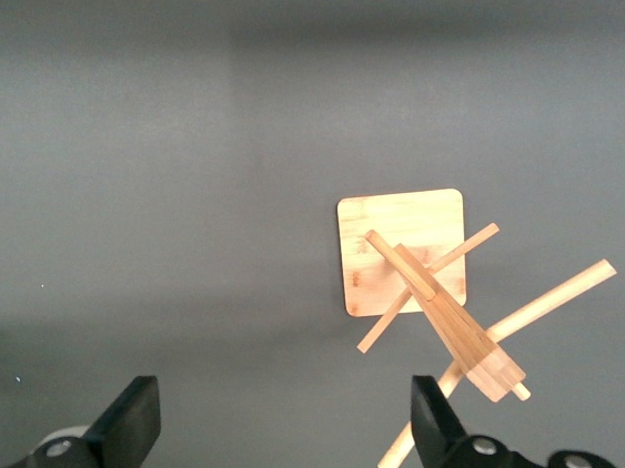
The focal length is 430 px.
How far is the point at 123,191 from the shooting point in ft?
1.888

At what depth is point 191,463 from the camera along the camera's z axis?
0.633m

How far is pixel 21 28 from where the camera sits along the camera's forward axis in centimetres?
54.8

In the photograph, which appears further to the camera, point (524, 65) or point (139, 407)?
point (524, 65)

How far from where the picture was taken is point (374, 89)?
0.549 meters

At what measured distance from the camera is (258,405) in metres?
0.616

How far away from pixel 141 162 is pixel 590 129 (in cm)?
58.3

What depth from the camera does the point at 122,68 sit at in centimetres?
55.2

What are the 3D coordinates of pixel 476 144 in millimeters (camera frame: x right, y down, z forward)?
(211, -115, 556)

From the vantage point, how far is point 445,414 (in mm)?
122

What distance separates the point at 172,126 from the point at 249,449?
474 millimetres

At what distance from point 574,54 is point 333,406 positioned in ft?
1.843

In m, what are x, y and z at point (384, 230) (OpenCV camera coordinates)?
(0.094, -0.005, 0.564)

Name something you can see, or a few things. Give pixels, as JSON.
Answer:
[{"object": "wooden peg rack", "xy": [402, 248]}]

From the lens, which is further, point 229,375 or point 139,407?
point 229,375

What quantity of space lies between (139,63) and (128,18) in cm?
5.7

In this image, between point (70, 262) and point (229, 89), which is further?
point (70, 262)

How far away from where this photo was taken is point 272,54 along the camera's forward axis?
21.47 inches
